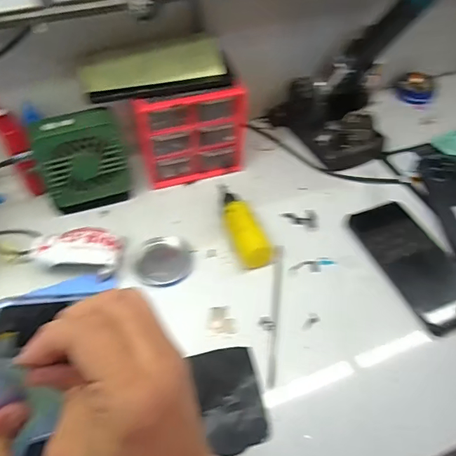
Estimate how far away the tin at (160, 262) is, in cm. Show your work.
Opposite edges: (133, 262), (193, 262)
Real span across the view ≈ 6.5 cm
Span in pixels = 193 - 133 = 60 px
Focal length ≈ 430 px
Depth = focal length × real span / span in pixels = 430 × 6.5 / 60 = 46.6 cm
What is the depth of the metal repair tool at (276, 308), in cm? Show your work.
Opposite edges: (280, 245), (270, 388)
Real span across the view ≈ 14.6 cm
Span in pixels = √((280 - 270)² + (388 - 245)²) = 143 px
Depth = focal length × real span / span in pixels = 430 × 14.6 / 143 = 43.9 cm
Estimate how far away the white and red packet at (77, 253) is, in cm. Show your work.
Opposite edges: (34, 241), (120, 263)
Real span across the view ≈ 9.5 cm
Span in pixels = √((120 - 34)² + (263 - 241)²) = 89 px
Depth = focal length × real span / span in pixels = 430 × 9.5 / 89 = 45.9 cm
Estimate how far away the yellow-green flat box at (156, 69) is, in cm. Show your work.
Opposite edges: (80, 83), (226, 58)
Real span across the view ≈ 16.9 cm
Span in pixels = √((226 - 80)² + (83 - 58)²) = 148 px
Depth = focal length × real span / span in pixels = 430 × 16.9 / 148 = 49.1 cm
